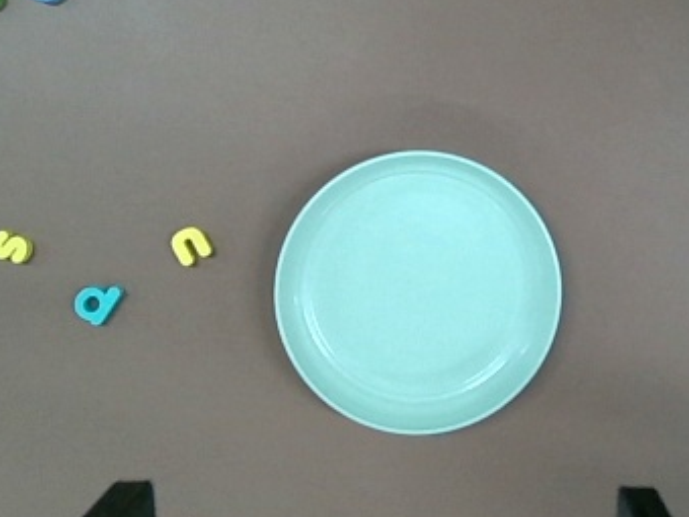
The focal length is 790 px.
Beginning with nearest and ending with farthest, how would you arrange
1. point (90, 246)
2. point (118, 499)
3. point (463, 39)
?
1. point (118, 499)
2. point (463, 39)
3. point (90, 246)

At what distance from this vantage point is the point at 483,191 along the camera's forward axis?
21.38 inches

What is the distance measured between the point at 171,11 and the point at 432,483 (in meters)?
0.39

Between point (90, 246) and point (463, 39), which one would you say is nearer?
point (463, 39)

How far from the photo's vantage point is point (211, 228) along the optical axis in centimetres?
57.5

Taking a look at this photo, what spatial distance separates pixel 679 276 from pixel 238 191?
12.85 inches

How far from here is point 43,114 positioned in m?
0.57

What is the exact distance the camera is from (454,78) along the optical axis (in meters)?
0.55

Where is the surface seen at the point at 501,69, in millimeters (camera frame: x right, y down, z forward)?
(112, -134, 544)

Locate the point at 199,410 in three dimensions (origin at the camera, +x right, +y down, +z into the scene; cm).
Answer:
(-10.3, 11.0, 59.4)

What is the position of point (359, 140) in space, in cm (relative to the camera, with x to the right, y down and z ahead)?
(1.2, -8.4, 55.9)

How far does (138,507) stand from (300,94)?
0.44 m

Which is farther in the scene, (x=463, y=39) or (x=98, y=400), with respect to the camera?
(x=98, y=400)

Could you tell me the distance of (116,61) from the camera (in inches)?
22.26

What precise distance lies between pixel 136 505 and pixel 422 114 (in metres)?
0.44

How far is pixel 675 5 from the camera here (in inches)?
20.77

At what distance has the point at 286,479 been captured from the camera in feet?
1.95

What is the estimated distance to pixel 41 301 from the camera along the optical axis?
59.2 centimetres

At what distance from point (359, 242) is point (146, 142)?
6.52 inches

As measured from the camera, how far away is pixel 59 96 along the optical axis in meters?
0.57

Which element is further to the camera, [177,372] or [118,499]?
[177,372]

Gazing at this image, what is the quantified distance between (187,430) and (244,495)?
0.06 m

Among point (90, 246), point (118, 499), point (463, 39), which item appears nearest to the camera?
point (118, 499)
